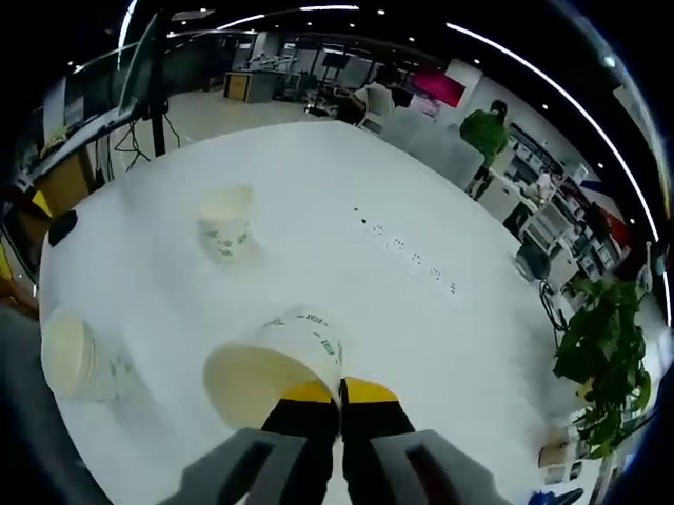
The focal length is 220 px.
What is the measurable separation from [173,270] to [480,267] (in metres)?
0.59

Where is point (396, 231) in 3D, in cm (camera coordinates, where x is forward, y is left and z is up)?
(41.2, -11.2, 7.2)

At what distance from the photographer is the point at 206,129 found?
2040mm

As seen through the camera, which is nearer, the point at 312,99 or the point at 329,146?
the point at 329,146

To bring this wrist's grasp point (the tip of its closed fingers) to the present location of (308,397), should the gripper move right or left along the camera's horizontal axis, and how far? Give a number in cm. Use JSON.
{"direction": "left", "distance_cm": 2.4}

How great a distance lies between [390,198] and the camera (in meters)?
0.49

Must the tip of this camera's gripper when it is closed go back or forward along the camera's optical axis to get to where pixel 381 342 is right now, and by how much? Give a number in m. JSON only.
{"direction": "forward", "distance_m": 0.129}

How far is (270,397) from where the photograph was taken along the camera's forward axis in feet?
0.29

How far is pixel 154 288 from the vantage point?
20.3 centimetres

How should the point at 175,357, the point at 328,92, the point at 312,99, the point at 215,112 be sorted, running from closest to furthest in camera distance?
the point at 175,357, the point at 215,112, the point at 328,92, the point at 312,99

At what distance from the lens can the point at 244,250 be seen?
27.8 cm

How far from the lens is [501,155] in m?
1.58

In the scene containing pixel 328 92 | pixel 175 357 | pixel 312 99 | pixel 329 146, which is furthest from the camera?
pixel 312 99

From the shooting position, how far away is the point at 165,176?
0.33m

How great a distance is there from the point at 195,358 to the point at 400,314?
26.1 cm

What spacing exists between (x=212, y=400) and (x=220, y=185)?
0.38 meters

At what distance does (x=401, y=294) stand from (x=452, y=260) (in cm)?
18.4

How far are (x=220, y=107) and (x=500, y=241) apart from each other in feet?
14.66

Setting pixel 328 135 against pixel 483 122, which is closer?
pixel 328 135

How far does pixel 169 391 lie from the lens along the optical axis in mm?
146

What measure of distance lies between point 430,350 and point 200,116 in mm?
4052

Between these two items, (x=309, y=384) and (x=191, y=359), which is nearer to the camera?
(x=309, y=384)

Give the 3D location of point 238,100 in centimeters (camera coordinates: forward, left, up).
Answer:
(311.0, 199.7, 338.3)

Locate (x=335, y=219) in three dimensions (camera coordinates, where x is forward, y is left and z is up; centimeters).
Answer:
(37.9, 0.5, 8.7)

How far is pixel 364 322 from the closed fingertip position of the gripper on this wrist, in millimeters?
143

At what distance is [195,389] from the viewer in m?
0.16

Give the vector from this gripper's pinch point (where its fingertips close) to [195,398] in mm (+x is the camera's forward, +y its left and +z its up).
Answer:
(27, 151, -70)
